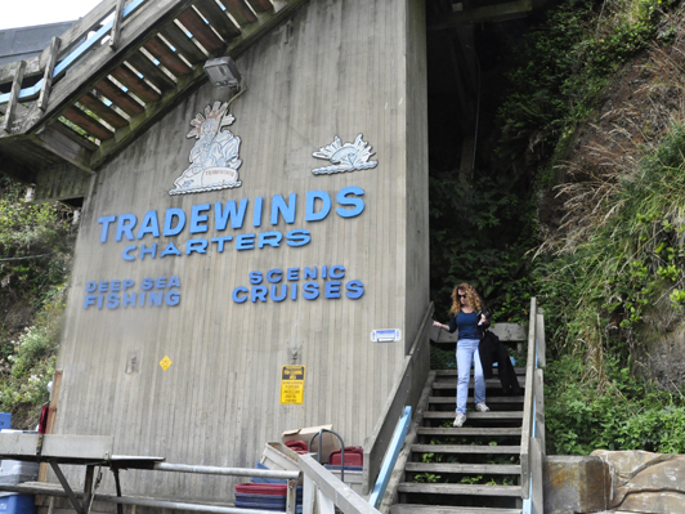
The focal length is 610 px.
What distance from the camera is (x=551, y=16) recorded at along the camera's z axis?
13.3m

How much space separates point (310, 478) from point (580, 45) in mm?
11363

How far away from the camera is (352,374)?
27.4ft

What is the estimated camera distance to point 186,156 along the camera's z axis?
1048 centimetres

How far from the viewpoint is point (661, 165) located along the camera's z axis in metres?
8.10

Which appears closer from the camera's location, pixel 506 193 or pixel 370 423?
pixel 370 423

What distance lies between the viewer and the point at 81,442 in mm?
5575

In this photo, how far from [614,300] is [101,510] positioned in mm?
7473

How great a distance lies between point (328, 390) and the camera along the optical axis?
8.42 metres

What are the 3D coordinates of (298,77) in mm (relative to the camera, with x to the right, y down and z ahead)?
(-735, -2963, 10062)

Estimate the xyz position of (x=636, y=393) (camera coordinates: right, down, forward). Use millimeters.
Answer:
(3674, 1705, 7551)

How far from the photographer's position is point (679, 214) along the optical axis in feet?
24.3

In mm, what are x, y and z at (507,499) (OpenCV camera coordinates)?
(1890, 2765, 6918)

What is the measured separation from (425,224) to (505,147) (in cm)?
424

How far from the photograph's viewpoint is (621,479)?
627 centimetres

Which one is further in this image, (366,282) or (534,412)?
(366,282)

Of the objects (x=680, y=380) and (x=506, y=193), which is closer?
(x=680, y=380)

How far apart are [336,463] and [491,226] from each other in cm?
705

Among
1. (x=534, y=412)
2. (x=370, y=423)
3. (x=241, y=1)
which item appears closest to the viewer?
(x=534, y=412)

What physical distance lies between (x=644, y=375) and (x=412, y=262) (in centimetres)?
339

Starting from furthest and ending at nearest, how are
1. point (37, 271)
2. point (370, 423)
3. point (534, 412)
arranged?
point (37, 271)
point (370, 423)
point (534, 412)

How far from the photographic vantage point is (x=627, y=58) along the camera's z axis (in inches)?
424

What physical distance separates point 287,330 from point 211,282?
1.61 meters
